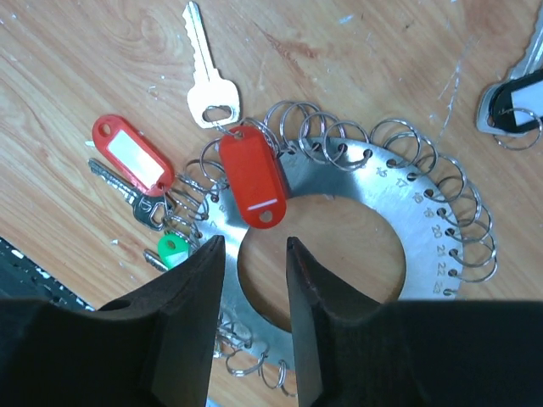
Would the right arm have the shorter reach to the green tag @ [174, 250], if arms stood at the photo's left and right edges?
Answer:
no
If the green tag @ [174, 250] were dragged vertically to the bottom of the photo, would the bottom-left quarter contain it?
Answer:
yes
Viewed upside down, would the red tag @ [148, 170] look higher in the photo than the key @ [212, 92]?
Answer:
yes
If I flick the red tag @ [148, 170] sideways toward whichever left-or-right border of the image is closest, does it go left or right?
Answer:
left
